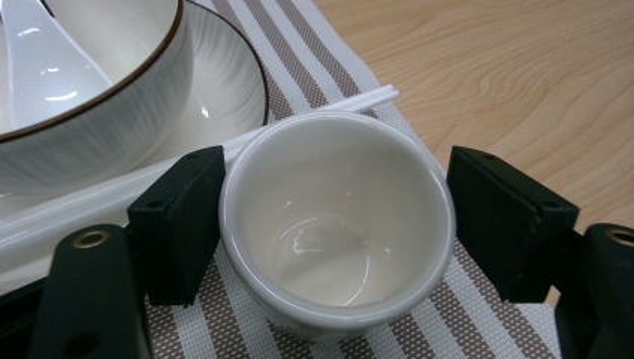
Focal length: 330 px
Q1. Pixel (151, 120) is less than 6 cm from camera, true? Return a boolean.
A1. false

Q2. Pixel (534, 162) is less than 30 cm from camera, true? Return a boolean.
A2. true

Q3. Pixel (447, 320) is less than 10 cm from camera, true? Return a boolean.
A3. false

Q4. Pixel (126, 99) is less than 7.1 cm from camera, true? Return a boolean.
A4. false

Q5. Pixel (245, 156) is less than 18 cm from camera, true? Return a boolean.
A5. true

